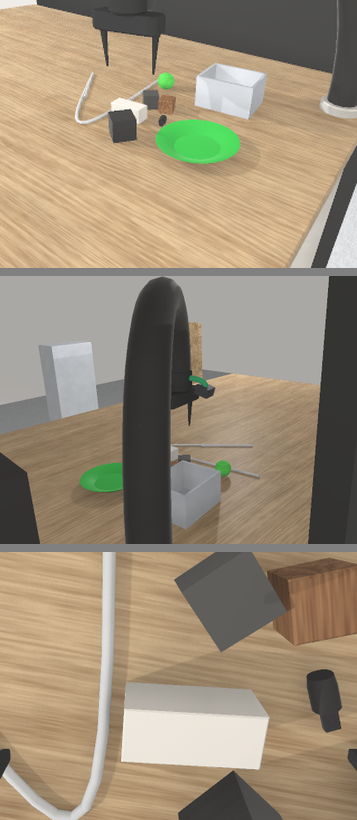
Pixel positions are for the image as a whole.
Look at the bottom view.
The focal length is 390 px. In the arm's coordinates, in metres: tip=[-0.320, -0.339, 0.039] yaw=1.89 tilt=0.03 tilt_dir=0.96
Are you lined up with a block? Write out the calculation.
Block: at (193, 726)
Spot straight below the gripper: (159, 654)
Offset right in the image: about 0.014 m
Offset up in the image: about -0.025 m
Image right, in the arm's axes = (cos(yaw), sin(yaw)) = (cos(1.89), sin(1.89)) = (-0.314, 0.949)
Image up, in the arm's axes = (-sin(yaw), cos(yaw)) = (-0.949, -0.314)
Move = offset right * image right + offset up * image up = 0.014 * (-0.314, 0.949) + (-0.025) * (-0.949, -0.314) = (0.019, 0.021) m
Goal = tip + move = (-0.320, -0.339) + (0.019, 0.021) = (-0.301, -0.318) m
Length of the move = sqrt(0.019^2 + 0.021^2) = 0.028 m
Lined up (within 0.02 m)? 0.028 >= 0.02, so no
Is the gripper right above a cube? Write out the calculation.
Cube: at (230, 595)
Spot straight below the gripper: (159, 654)
Offset right in the image: about 0.027 m
Offset up in the image: about 0.037 m
Image right, in the arm's axes = (cos(yaw), sin(yaw)) = (cos(1.89), sin(1.89)) = (-0.314, 0.949)
Image up, in the arm's axes = (-sin(yaw), cos(yaw)) = (-0.949, -0.314)
Move = offset right * image right + offset up * image up = 0.027 * (-0.314, 0.949) + 0.037 * (-0.949, -0.314) = (-0.044, 0.014) m
Goal = tip + move = (-0.320, -0.339) + (-0.044, 0.014) = (-0.364, -0.325) m
Length of the move = sqrt((-0.044)^2 + 0.014^2) = 0.046 m
Lined up (within 0.02 m)? 0.046 >= 0.02, so no
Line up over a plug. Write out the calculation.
Plug: at (325, 698)
Spot straight below the gripper: (159, 654)
Offset right in the image: about 0.083 m
Offset up in the image: about -0.021 m
Image right, in the arm's axes = (cos(yaw), sin(yaw)) = (cos(1.89), sin(1.89)) = (-0.314, 0.949)
Image up, in the arm's axes = (-sin(yaw), cos(yaw)) = (-0.949, -0.314)
Move = offset right * image right + offset up * image up = 0.083 * (-0.314, 0.949) + (-0.021) * (-0.949, -0.314) = (-0.006, 0.085) m
Goal = tip + move = (-0.320, -0.339) + (-0.006, 0.085) = (-0.326, -0.254) m
Length of the move = sqrt((-0.006)^2 + 0.085^2) = 0.085 m
Lined up before moving (within 0.02 m)? 0.085 >= 0.02, so no
